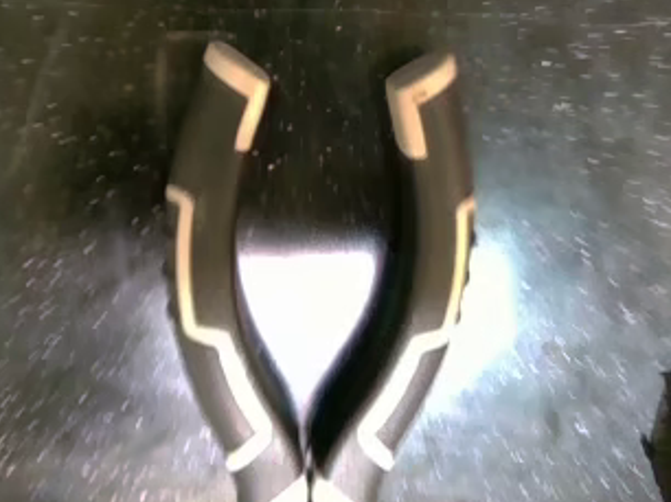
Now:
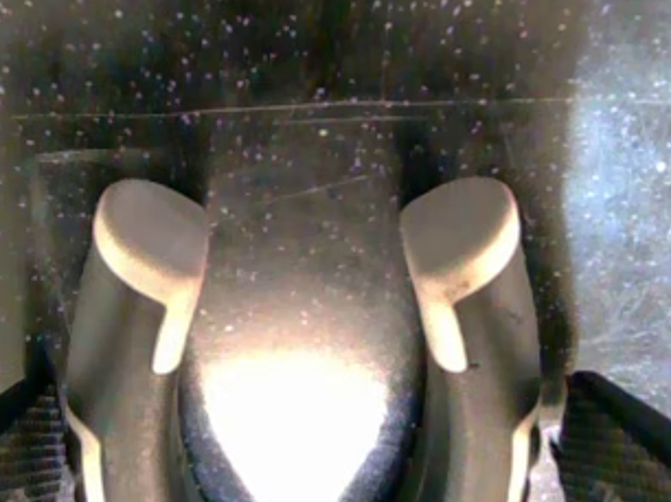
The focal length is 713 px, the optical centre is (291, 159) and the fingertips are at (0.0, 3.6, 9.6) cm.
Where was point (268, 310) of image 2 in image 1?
[296, 154]
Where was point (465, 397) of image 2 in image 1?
[425, 177]
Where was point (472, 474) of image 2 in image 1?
[432, 224]
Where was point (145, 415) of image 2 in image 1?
[228, 178]
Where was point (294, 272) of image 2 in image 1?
[316, 123]
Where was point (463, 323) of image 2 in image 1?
[423, 120]
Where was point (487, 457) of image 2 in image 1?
[440, 213]
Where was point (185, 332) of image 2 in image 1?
[257, 123]
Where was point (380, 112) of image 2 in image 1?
[373, 17]
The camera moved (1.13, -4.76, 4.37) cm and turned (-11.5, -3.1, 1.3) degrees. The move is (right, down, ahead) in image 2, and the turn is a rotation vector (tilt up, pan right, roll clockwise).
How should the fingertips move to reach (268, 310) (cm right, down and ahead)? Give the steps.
In image 1: (296, 154)
Lens distortion: small
With the camera's turn undone = (296, 154) rotated by (11.5, 3.1, -1.3) degrees = (334, 8)
Disparity in y = 8 - 310 = -302 px
Pixels from centre = 8 - 159 = -151 px
Depth = (focal length * move down - pixels from centre * move ahead) / disparity = (713 * (-4.76) - (-151) * 4.37) / (-302) = (-3393.88 - (-659.87)) / (-302) = -2734.01 / (-302) = 9.1 cm
Right of the camera = (x - centre x) * depth / focal length = (268 - 291) * 9.1 / 713 = -0.3 cm
Down from the camera = (y - centre y) * depth / focal length = (310 - 159) * 9.1 / 713 = 1.9 cm
From the fingertips = (right, down, depth) - fingertips = (-0.3, 1.9, 9.1) - (0.0, 3.6, 9.6) = (-0.3, -1.7, -0.5) cm
Is that point where the fingertips would close? maybe
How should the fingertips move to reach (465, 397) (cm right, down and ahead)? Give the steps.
In image 1: (425, 177)
Lens distortion: small
With the camera's turn undone = (425, 177) rotated by (11.5, 3.1, -1.3) degrees = (467, 28)
Disparity in y = 28 - 397 = -369 px
Pixels from centre = 28 - 159 = -131 px
Depth = (focal length * move down - pixels from centre * move ahead) / disparity = (713 * (-4.76) - (-131) * 4.37) / (-369) = (-3393.88 - (-572.47)) / (-369) = -2821.41 / (-369) = 7.6 cm
Right of the camera = (x - centre x) * depth / focal length = (465 - 291) * 7.6 / 713 = 1.9 cm
Down from the camera = (y - centre y) * depth / focal length = (397 - 159) * 7.6 / 713 = 2.5 cm
From the fingertips = (right, down, depth) - fingertips = (1.9, 2.5, 7.6) - (0.0, 3.6, 9.6) = (1.9, -1.1, -2.0) cm
Is that point where the fingertips would close? maybe
